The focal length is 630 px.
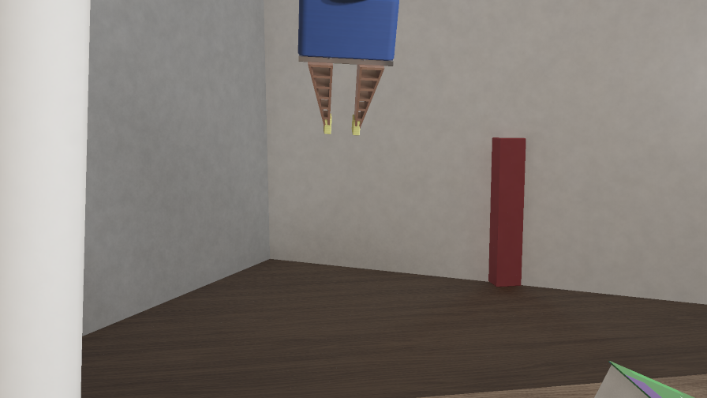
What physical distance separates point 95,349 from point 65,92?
267.7 cm

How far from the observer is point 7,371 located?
0.248 m

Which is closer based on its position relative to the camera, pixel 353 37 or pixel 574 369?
pixel 353 37

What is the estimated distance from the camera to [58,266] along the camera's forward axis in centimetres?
25.9

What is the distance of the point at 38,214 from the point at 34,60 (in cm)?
6.1

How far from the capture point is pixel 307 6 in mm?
603

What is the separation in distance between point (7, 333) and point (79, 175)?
6.9 centimetres

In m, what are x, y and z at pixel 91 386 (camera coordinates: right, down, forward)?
(-0.959, 0.687, 2.299)

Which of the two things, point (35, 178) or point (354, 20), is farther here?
point (354, 20)

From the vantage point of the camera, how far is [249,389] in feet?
7.435

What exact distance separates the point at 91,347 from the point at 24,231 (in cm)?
269.3

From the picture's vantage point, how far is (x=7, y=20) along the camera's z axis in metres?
0.244

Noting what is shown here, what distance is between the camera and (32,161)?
0.249 meters

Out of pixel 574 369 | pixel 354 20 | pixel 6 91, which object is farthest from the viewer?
pixel 574 369

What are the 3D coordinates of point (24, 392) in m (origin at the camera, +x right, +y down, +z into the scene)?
(-0.132, 0.077, 0.251)

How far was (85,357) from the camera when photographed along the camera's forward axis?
2.573 metres

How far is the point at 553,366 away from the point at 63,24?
248.4 centimetres

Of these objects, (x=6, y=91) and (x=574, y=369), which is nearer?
(x=6, y=91)

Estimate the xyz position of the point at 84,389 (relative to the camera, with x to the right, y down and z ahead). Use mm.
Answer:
(-977, 691, 2273)

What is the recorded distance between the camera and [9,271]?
0.810ft

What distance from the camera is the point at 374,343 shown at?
8.871 feet

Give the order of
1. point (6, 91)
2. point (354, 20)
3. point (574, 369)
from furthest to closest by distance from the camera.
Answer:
point (574, 369) > point (354, 20) > point (6, 91)

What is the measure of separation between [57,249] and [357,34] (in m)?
0.421
